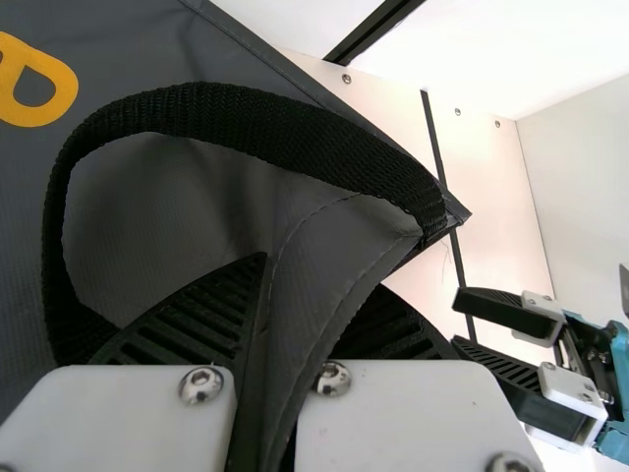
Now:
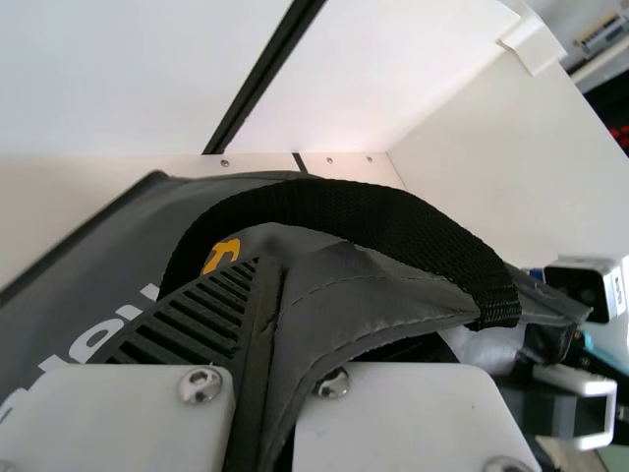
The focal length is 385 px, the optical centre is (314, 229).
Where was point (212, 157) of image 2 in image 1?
[334, 67]
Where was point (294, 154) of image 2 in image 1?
[422, 92]
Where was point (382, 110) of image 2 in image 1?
[551, 64]
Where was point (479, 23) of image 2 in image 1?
out of view
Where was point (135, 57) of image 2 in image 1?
out of view
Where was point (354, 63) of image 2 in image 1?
out of view
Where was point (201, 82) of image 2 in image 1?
out of view
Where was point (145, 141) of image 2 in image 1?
[266, 18]
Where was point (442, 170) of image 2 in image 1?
[587, 161]
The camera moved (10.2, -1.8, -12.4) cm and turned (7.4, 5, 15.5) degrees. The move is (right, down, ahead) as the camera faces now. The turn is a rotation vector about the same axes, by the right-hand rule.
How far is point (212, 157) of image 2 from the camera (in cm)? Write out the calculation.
In image 1: (334, 67)
Lens distortion: small
With the camera's turn undone = (334, 67) rotated by (-7.4, -5, -15.5) degrees = (265, 127)
Parallax in x = 265 - 212 = 53 px
Pixels from centre = 265 - 314 = -49 px
Depth = (focal length × move right - pixels from centre × move ahead) / parallax = (385 × 10.2 - (-49) × (-12.4)) / 53 = (3927 - 607.6) / 53 = 3319.4 / 53 = 62.6 cm
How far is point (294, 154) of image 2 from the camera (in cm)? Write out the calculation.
In image 1: (422, 92)
Lens distortion: small
With the camera's turn undone = (422, 92) rotated by (-7.4, -5, -15.5) degrees = (352, 129)
Parallax in x = 352 - 294 = 58 px
Pixels from centre = 352 - 314 = 38 px
Depth = (focal length × move right - pixels from centre × move ahead) / parallax = (385 × 10.2 - 38 × (-12.4)) / 58 = (3927 - (-471.2)) / 58 = 4398.2 / 58 = 75.8 cm
